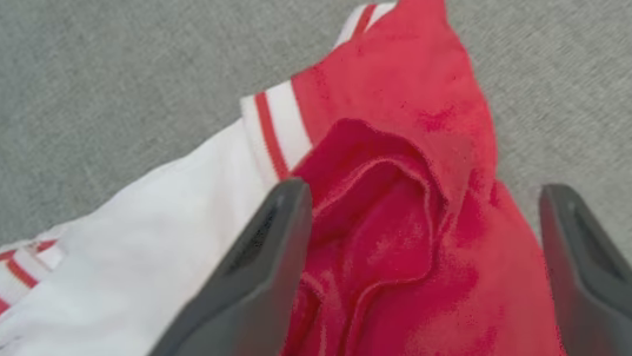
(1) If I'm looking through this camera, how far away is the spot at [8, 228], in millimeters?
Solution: The depth of the spot at [8, 228] is 201 mm.
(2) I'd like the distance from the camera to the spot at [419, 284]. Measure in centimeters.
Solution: The distance from the camera to the spot at [419, 284] is 14.9 cm.
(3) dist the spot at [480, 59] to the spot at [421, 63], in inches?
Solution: The actual distance between the spot at [480, 59] and the spot at [421, 63] is close to 0.7 in.
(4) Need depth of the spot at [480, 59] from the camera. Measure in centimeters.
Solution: The spot at [480, 59] lies at roughly 17.0 cm from the camera.
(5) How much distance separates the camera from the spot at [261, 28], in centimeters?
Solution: The distance from the camera to the spot at [261, 28] is 19.7 cm.
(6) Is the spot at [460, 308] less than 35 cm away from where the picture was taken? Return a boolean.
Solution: True
